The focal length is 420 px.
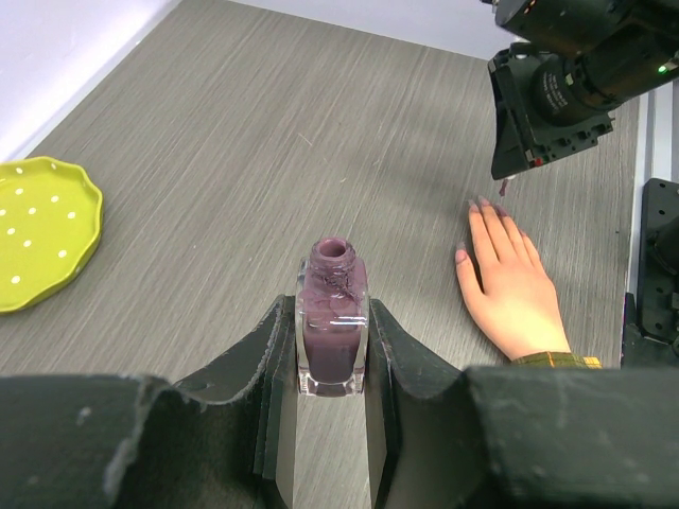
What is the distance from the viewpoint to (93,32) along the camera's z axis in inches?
22.74

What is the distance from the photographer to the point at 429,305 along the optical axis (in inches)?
16.10

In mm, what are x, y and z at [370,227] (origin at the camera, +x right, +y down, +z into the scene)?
(33, -32, 453)

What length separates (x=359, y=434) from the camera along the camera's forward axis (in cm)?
35.3

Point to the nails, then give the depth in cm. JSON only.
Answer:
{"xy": [483, 204], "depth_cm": 44.7}

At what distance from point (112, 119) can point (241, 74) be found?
0.591ft

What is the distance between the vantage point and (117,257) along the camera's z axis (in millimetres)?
438

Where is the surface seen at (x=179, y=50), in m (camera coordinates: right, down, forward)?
(-0.236, -0.304, 0.607)

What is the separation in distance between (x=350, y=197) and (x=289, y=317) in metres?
0.36

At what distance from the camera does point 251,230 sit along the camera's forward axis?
45.3cm

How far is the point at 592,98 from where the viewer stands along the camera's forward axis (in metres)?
0.29

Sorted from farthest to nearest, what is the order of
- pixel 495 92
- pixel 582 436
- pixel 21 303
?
pixel 21 303
pixel 495 92
pixel 582 436

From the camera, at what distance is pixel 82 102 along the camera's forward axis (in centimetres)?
55.6

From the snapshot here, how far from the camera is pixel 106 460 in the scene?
0.101 feet

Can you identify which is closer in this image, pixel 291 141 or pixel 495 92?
pixel 495 92

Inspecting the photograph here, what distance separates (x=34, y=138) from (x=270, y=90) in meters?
0.31

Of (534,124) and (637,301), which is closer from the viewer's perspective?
(534,124)

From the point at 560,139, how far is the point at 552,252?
0.14 metres
